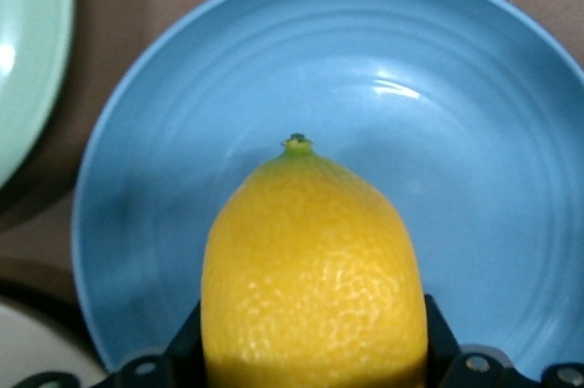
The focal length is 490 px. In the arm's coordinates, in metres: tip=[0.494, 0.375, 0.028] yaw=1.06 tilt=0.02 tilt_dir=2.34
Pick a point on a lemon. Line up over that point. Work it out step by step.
Lemon: pixel (313, 313)
Spot straight below the gripper: (322, 281)
Gap right in the picture ~ 0.003 m
Gap up in the picture ~ 0.028 m, after correcting for the viewing angle (in raw pixels, the point is below the landing spot)
Picture right, in the arm's axes = (cos(yaw), sin(yaw)) = (cos(1.06), sin(1.06)) = (0.489, 0.872)
Picture up, in the arm's axes = (-sin(yaw), cos(yaw)) = (-0.872, 0.489)
Move = gap right * picture right + gap up * picture up = 0.003 * (0.489, 0.872) + 0.028 * (-0.872, 0.489) = (-0.023, 0.016) m
Goal = tip + move = (0.494, 0.375) + (-0.023, 0.016) = (0.471, 0.391) m
Length of the move = sqrt((-0.023)**2 + 0.016**2) = 0.028 m
Lined up before the move (within 0.02 m)? 0.028 >= 0.02, so no
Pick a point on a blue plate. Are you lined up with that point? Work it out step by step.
Blue plate: pixel (419, 81)
Spot straight below the gripper: (322, 281)
Gap right in the picture ~ 0.036 m
Gap up in the picture ~ 0.077 m
Picture right, in the arm's axes = (cos(yaw), sin(yaw)) = (cos(1.06), sin(1.06)) = (0.489, 0.872)
Picture up, in the arm's axes = (-sin(yaw), cos(yaw)) = (-0.872, 0.489)
Move = gap right * picture right + gap up * picture up = 0.036 * (0.489, 0.872) + 0.077 * (-0.872, 0.489) = (-0.050, 0.069) m
Goal = tip + move = (0.494, 0.375) + (-0.050, 0.069) = (0.444, 0.444) m
Length of the move = sqrt((-0.050)**2 + 0.069**2) = 0.085 m
Lined up (within 0.02 m)? 0.085 >= 0.02, so no
